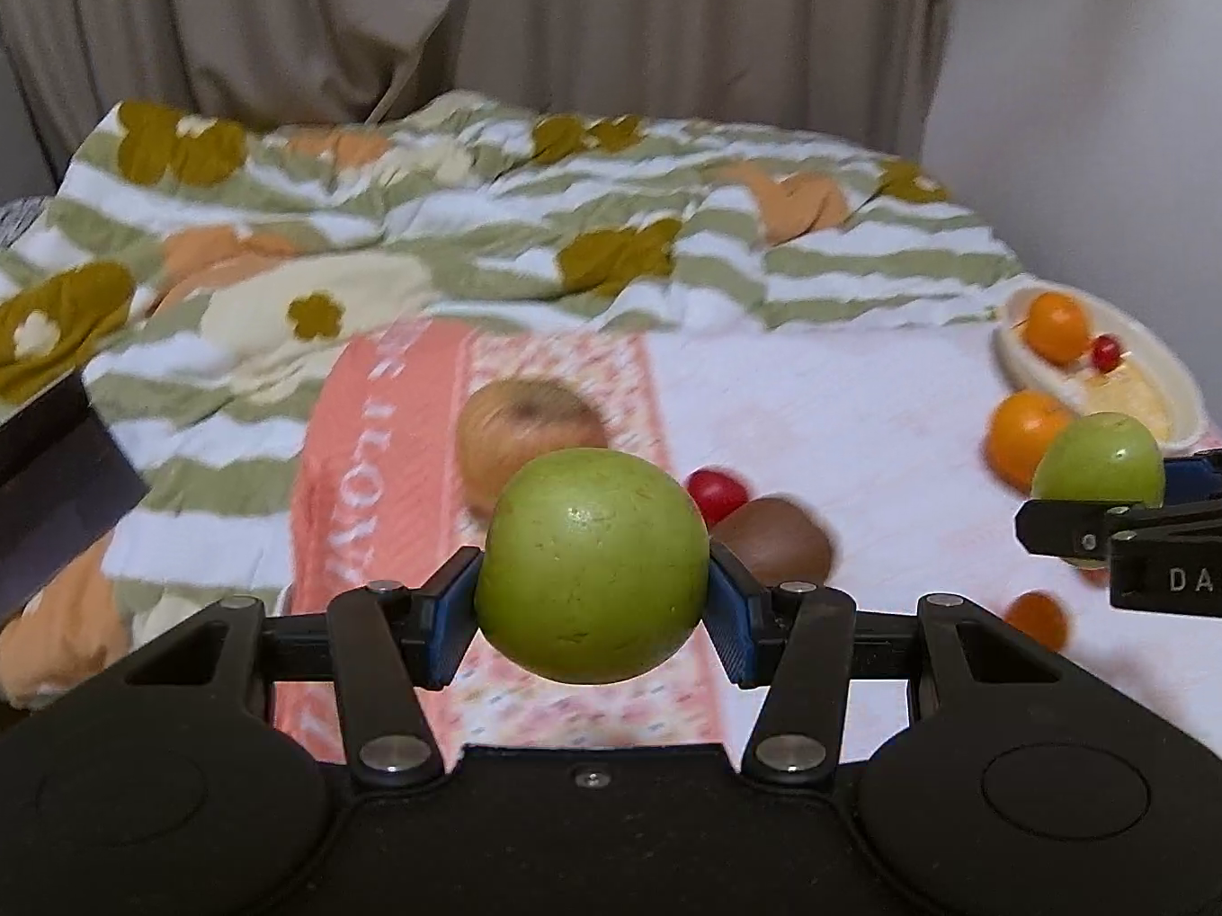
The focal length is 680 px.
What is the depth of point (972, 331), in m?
0.468
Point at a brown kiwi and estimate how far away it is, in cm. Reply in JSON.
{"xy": [771, 534], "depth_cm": 27.5}
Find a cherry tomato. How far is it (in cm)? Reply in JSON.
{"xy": [720, 493], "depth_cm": 31.0}
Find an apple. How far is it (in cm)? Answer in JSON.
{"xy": [595, 550], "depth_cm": 11.8}
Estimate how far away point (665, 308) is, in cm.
71.6
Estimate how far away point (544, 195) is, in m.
0.999
